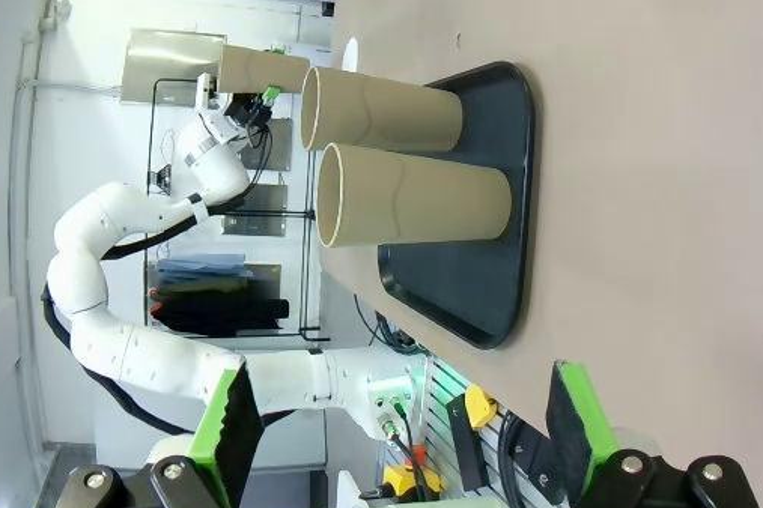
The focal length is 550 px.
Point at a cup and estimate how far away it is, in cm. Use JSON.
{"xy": [349, 107], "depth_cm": 50.4}
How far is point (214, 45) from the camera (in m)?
4.035
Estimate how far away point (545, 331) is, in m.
0.424
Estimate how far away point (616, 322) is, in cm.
34.9
